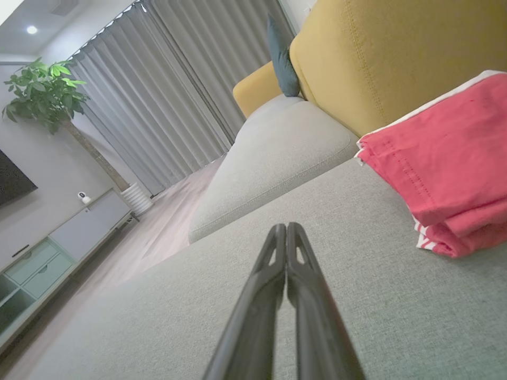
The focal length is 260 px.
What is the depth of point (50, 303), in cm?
218.7
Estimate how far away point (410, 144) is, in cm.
21.9
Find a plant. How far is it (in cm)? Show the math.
Location: (45, 89)
Edges: (10, 119), (72, 76)
Apparent span = √((72 − 10)² + (119 − 76)²) = 75 px
Real span ≈ 80.2 cm
Distance from the camera = focal length × real span ÷ apparent span = 260 × 80.2 ÷ 75 = 278.0 cm
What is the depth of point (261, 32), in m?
3.206
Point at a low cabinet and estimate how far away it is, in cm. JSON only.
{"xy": [35, 254], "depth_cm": 193.0}
